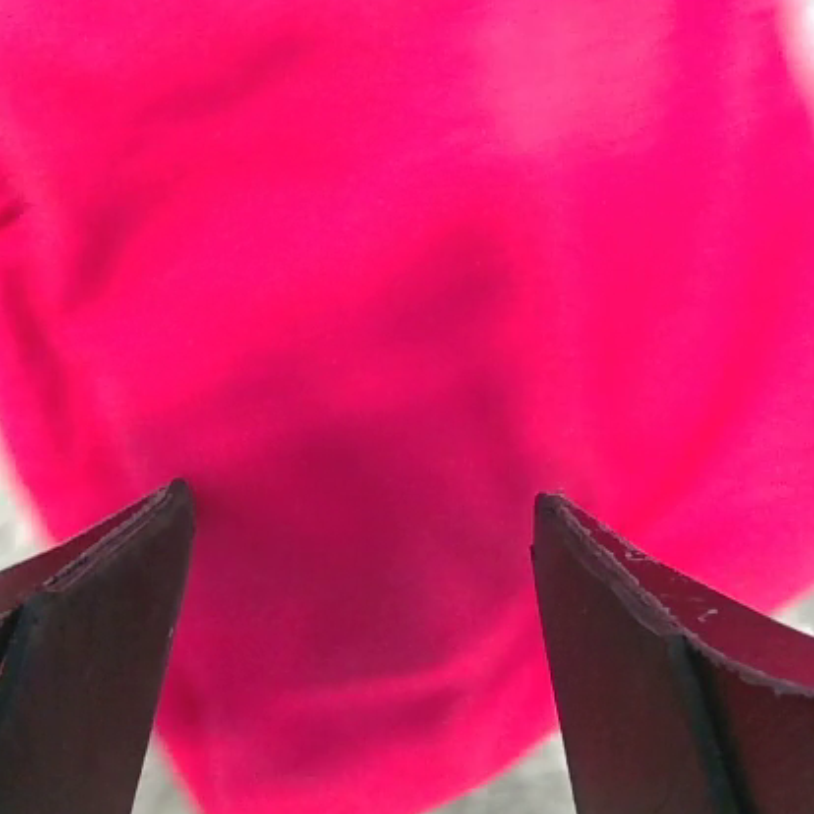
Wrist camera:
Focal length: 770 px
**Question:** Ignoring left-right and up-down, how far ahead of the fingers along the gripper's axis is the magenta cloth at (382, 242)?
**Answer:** 6.2 cm

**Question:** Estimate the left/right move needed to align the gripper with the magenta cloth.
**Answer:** right: 0.3 cm

